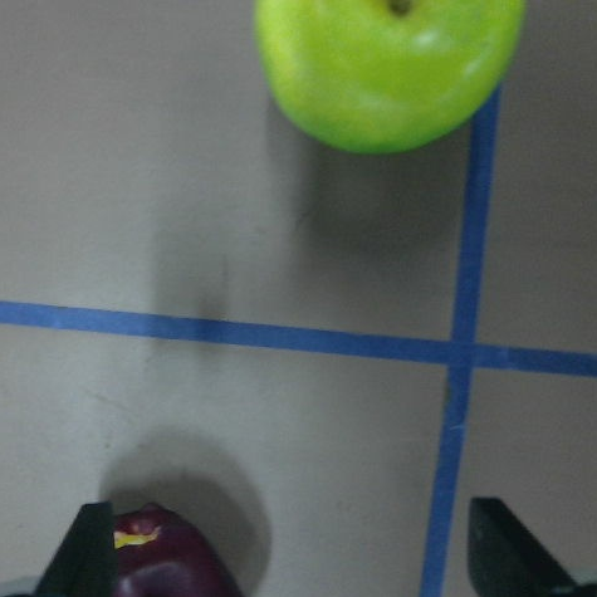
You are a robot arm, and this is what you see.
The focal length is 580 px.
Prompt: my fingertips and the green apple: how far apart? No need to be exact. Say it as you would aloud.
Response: Thirteen centimetres.

